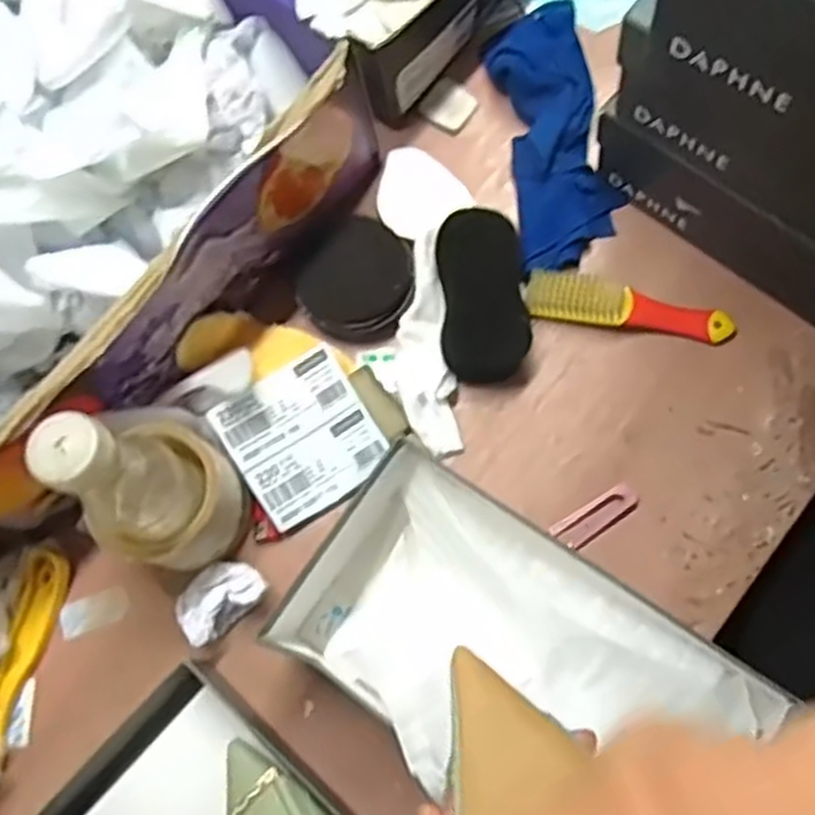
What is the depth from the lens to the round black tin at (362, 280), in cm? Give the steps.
Edges: (355, 215), (355, 345)
True size across the line of sight ≈ 10.0 cm
Apparent size = 345 - 215 = 130 px
Focal length ≈ 840 px
Depth = focal length × true size / apparent size = 840 × 10.0 / 130 = 64.6 cm
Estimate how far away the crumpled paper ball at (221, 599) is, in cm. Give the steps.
Edges: (182, 632), (254, 568)
True size across the line of sight ≈ 6.8 cm
Apparent size = √((254 - 182)² + (632 - 568)²) = 96 px
Depth = focal length × true size / apparent size = 840 × 6.8 / 96 = 59.5 cm
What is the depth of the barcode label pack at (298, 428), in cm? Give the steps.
Edges: (241, 476), (382, 390)
True size across the line of sight ≈ 12.0 cm
Apparent size = √((382 - 241)² + (476 - 390)²) = 165 px
Depth = focal length × true size / apparent size = 840 × 12.0 / 165 = 61.1 cm
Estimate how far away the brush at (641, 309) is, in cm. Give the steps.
Edges: (522, 290), (734, 321)
True size across the line of sight ≈ 16.2 cm
Apparent size = √((734 - 522)² + (321 - 290)²) = 214 px
Depth = focal length × true size / apparent size = 840 × 16.2 / 214 = 63.6 cm
